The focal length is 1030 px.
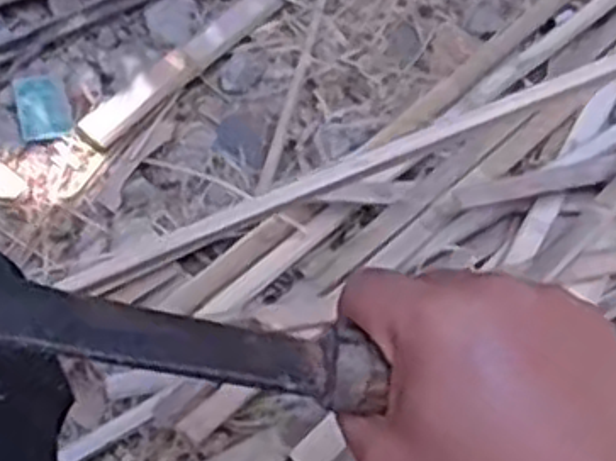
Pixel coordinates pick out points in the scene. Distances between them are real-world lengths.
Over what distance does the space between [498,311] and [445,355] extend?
24mm

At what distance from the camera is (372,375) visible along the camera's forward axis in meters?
0.375

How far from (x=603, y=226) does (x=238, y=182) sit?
1.031ft

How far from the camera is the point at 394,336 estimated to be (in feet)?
1.200

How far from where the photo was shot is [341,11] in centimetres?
105.7

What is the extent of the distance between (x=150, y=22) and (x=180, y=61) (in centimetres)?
7.0

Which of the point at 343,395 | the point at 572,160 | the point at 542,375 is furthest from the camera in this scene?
the point at 572,160

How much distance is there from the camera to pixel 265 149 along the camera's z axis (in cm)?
96.4

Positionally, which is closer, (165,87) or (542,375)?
(542,375)

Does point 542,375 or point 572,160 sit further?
point 572,160

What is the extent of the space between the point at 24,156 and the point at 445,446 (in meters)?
0.670

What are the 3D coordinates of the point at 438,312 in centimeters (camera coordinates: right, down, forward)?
(4.4, 2.8, 35.7)

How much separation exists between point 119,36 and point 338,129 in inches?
9.26

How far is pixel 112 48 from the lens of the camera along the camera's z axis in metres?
0.993

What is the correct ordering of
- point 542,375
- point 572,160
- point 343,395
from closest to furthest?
1. point 542,375
2. point 343,395
3. point 572,160

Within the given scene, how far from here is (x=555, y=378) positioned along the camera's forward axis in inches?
13.37

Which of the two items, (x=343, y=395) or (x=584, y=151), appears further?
(x=584, y=151)

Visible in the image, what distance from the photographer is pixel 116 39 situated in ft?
3.275

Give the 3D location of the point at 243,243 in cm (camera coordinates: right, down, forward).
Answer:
(-5.6, 1.1, 89.0)

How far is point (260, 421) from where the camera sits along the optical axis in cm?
81.6

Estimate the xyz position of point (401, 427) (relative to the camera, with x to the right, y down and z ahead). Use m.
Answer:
(0.032, 0.068, 0.361)

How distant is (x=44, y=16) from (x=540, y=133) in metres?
0.479

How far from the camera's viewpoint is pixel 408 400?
1.176 feet
